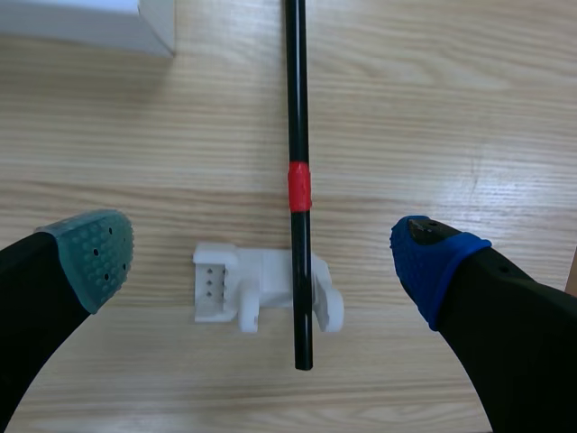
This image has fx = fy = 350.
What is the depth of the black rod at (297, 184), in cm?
21.7
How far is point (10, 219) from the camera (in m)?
0.214
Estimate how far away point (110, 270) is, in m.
0.108
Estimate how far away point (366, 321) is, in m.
0.268
